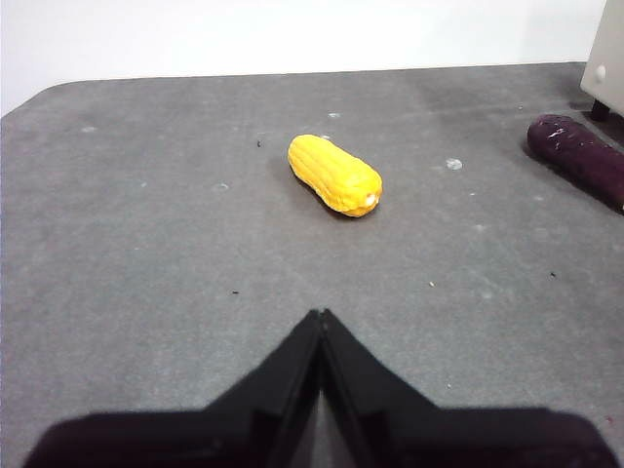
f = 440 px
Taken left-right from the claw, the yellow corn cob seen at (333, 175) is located 0.011 metres right.
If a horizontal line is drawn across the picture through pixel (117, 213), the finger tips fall below it.
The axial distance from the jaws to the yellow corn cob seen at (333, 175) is 0.250 metres.
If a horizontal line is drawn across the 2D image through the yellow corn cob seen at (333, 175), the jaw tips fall below it.
